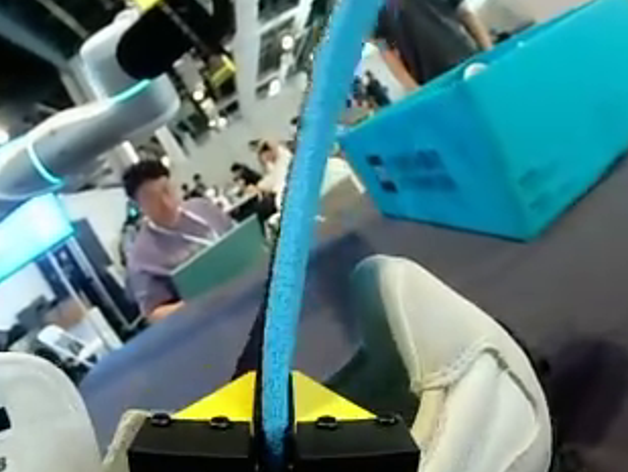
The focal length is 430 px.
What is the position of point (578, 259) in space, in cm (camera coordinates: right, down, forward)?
(18.3, 1.8, 25.6)

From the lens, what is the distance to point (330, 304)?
452 mm

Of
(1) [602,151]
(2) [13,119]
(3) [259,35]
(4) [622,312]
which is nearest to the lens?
(4) [622,312]

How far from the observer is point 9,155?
550 millimetres

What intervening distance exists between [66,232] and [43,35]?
15.011 feet

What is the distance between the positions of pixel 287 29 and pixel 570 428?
8.060m

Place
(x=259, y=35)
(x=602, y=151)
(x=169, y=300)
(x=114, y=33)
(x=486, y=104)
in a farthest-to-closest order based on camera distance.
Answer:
1. (x=259, y=35)
2. (x=169, y=300)
3. (x=114, y=33)
4. (x=602, y=151)
5. (x=486, y=104)

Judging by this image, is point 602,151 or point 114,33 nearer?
point 602,151

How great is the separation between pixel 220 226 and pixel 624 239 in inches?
67.32

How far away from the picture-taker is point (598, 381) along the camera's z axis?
161mm

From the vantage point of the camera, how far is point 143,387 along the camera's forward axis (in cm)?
52.0

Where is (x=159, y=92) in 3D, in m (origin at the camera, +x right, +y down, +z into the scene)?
(-0.220, -0.206, 0.562)

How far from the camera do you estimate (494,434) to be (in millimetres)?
86

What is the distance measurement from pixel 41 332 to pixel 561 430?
3959mm

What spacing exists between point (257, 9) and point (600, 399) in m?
7.749

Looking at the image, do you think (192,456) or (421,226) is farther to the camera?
(421,226)

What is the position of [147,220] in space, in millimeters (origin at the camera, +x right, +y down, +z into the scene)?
(-733, -64, 1787)

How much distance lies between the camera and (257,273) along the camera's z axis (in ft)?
2.552

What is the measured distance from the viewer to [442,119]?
340 mm

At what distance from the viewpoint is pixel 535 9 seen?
16.059 ft

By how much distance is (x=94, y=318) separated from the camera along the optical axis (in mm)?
3933

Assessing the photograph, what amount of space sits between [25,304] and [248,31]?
574.9 centimetres

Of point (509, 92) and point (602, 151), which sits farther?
point (602, 151)
